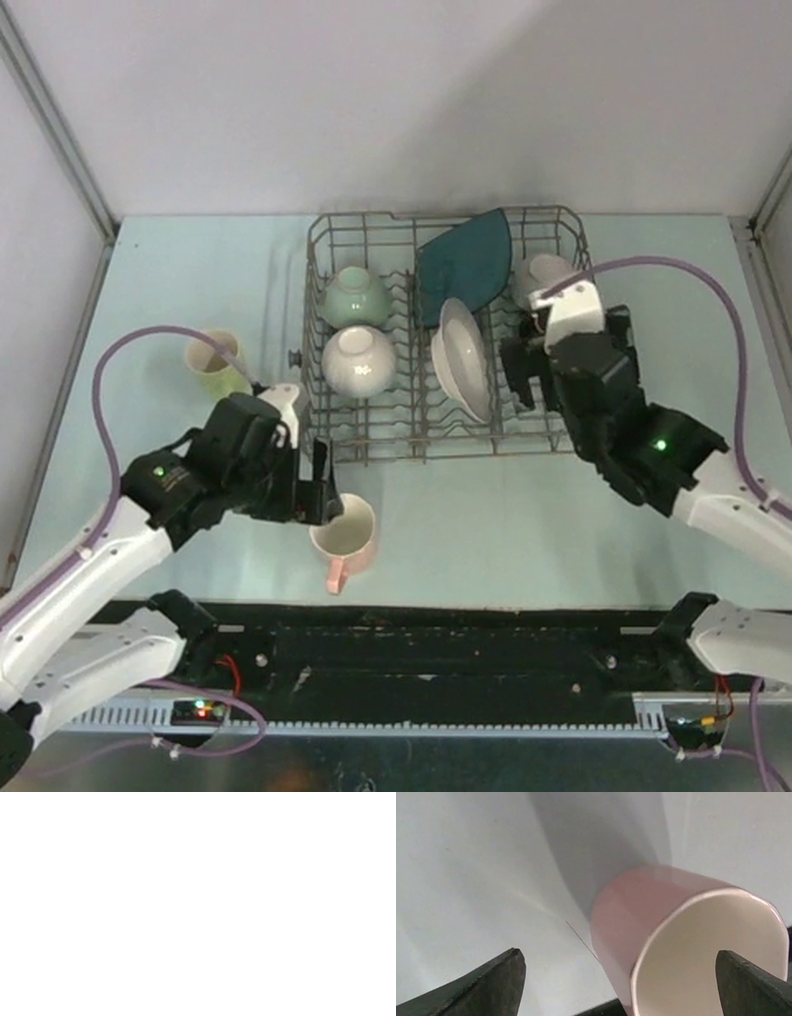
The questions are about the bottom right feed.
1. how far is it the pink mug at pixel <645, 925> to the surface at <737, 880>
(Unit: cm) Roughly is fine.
16 cm
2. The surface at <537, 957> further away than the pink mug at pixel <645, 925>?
Yes
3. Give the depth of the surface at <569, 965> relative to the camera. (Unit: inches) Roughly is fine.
10 in
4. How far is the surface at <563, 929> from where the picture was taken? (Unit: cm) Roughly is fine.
26 cm
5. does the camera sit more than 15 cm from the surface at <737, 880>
Yes
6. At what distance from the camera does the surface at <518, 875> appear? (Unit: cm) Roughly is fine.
24 cm
